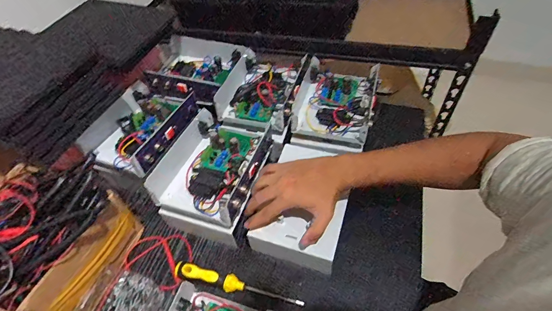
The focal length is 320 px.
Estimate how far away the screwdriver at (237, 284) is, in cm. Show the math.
Opposite edges: (175, 265), (304, 306)
Physical size across the view ~ 21.5 cm
Size in the image = sqrt((304 - 175)**2 + (306 - 265)**2) = 135 px
Distance from the camera = focal length * physical size / size in the image = 320 * 21.5 / 135 = 51.0 cm
